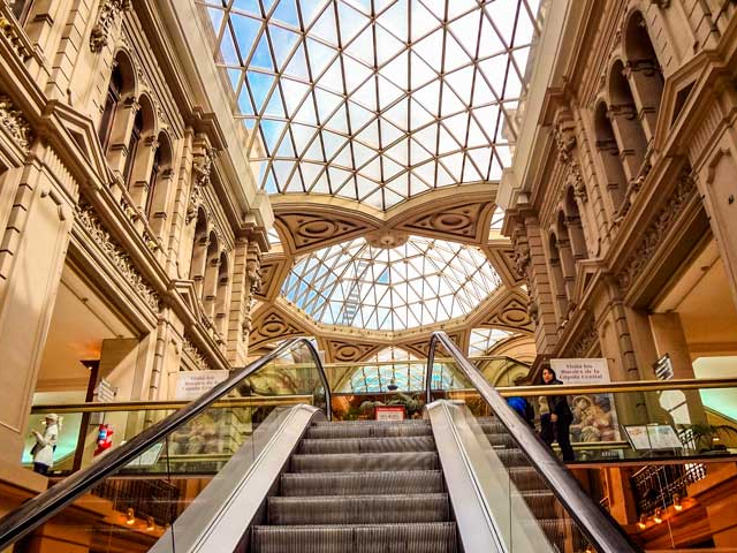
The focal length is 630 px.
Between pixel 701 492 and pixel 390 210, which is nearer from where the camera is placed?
pixel 701 492

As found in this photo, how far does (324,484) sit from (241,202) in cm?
1942

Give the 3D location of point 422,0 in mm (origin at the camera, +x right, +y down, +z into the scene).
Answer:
(2171, -11214, 25804)

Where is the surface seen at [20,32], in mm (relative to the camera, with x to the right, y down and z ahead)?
(-5310, -3713, 9506)

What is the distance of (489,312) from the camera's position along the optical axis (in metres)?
41.8

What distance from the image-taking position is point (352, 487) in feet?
19.4

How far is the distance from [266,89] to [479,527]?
2354cm

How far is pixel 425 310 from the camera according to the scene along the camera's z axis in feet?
156

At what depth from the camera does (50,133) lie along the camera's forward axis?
1000 centimetres

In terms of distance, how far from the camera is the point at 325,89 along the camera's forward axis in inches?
1094

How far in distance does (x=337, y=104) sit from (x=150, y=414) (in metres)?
21.2

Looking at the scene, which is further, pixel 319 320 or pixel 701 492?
pixel 319 320

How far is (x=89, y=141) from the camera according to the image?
1104 cm

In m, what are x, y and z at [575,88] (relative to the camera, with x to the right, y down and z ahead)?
(5.82, -5.31, 18.01)

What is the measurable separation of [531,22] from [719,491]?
18635mm

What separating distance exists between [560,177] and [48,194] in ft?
51.0

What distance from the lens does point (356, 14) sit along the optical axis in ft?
85.2

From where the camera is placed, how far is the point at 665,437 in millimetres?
10077

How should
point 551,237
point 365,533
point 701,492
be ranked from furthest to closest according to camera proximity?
point 551,237 > point 701,492 > point 365,533

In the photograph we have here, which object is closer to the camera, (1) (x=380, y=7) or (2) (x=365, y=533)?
(2) (x=365, y=533)

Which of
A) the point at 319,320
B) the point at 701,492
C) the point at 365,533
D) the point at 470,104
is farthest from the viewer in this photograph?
the point at 319,320

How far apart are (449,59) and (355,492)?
2461cm

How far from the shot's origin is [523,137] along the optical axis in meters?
22.8
